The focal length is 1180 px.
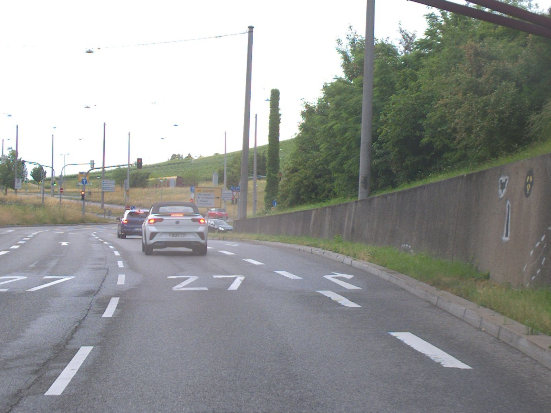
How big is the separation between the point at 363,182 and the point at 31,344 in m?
32.5

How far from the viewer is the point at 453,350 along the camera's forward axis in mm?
11934

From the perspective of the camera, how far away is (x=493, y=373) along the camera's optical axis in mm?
10297

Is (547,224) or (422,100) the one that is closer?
(547,224)

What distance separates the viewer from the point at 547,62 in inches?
1134

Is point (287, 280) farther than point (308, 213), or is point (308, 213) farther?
point (308, 213)

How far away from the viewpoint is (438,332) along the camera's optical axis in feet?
44.1

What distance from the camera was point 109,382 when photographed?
965 centimetres

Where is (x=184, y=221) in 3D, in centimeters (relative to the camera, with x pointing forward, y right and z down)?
(3261, -251, 41)

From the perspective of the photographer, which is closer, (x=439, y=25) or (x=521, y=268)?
(x=521, y=268)

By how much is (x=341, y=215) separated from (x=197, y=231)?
33.2ft

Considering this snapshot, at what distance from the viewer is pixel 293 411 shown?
837cm

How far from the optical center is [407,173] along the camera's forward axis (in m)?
38.6

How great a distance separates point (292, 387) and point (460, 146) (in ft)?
78.0

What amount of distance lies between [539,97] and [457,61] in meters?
5.65

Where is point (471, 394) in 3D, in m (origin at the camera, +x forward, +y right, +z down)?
(9.11, 1.51, 1.44)

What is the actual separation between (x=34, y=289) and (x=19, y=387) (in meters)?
10.1

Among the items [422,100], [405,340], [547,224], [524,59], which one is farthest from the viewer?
[422,100]

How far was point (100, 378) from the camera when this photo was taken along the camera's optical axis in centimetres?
993

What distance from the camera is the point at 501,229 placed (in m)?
20.2

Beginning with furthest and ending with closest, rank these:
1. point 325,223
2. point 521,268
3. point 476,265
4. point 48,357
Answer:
point 325,223, point 476,265, point 521,268, point 48,357

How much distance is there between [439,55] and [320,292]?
22015mm

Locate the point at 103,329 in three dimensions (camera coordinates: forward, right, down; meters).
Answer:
(13.55, -1.98, 1.41)
